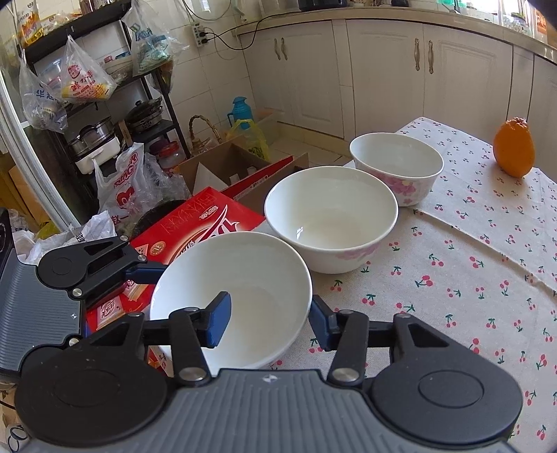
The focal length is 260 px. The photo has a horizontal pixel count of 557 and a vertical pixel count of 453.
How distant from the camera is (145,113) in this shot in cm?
113.8

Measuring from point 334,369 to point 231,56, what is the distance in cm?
187.3

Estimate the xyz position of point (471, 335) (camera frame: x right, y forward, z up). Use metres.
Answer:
(0.164, 0.153, -0.078)

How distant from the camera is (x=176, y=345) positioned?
0.069 meters

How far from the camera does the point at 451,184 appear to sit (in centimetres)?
27.7

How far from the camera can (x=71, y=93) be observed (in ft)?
2.318

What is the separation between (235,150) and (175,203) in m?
0.326

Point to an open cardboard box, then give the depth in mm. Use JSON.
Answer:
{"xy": [223, 167], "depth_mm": 1026}

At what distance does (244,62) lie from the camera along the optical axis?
1497mm

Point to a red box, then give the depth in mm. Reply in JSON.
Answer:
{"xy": [195, 227], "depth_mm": 537}

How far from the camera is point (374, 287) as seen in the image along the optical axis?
0.681ft

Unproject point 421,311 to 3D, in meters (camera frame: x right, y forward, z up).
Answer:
(0.125, 0.182, -0.059)

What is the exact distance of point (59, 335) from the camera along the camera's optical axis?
4.27 inches

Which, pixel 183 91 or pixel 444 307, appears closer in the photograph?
pixel 444 307

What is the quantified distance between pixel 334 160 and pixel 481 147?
3.656ft

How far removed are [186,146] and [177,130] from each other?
0.355 ft

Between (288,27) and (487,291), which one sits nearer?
(487,291)

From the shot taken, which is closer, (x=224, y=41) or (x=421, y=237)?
(x=421, y=237)

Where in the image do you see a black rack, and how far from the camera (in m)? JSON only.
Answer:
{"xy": [156, 132], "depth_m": 1.148}

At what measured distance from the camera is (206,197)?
60.7 centimetres
